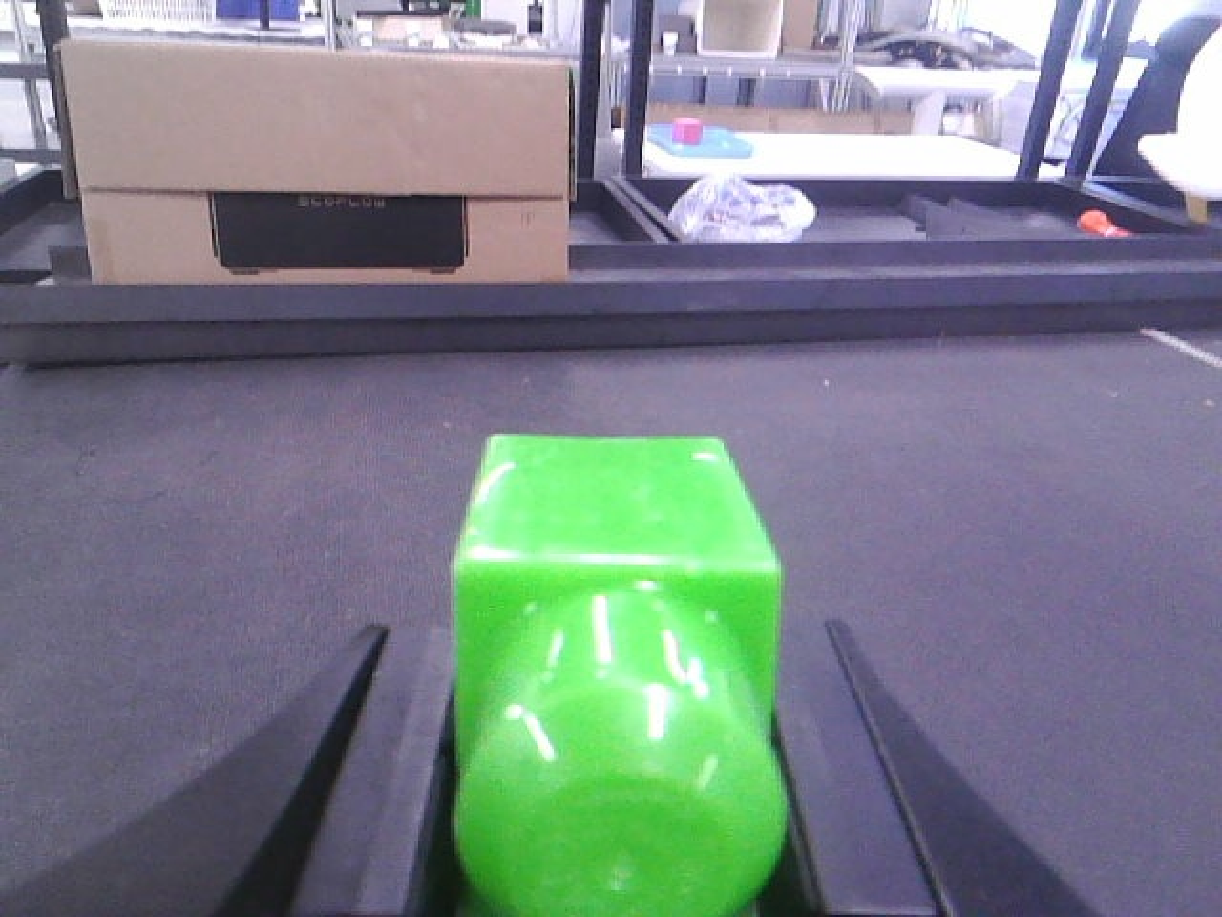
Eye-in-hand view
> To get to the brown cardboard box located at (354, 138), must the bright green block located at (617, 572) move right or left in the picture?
left
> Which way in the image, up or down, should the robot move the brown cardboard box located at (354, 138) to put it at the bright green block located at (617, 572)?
down
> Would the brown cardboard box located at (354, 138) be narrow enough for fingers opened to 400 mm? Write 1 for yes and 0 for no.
1
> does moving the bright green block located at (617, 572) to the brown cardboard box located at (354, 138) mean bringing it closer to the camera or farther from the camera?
farther
